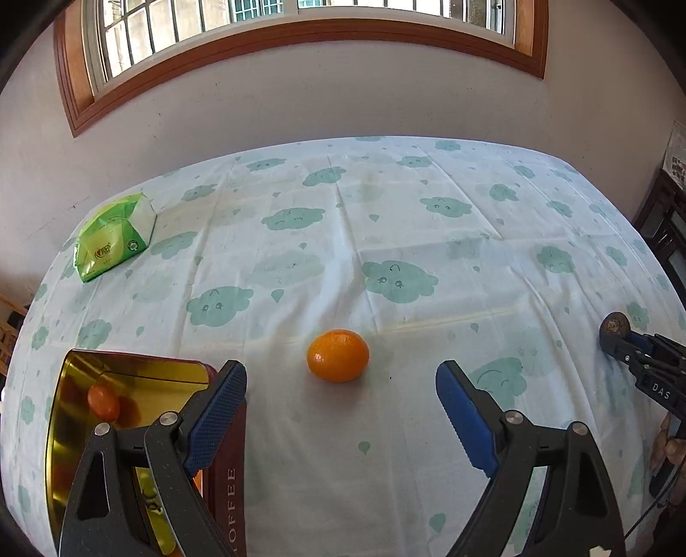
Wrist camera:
The depth of the worktop at (429, 240) exceeds that of the toffee tin at (227, 484) by 15cm.
Of the two, the mandarin at (338, 356) and the spot at (389, 323), the farther is the spot at (389, 323).
Looking through the camera, the spot at (552, 226) is about 28cm away.
The scene depth at the spot at (151, 408) is 16cm.
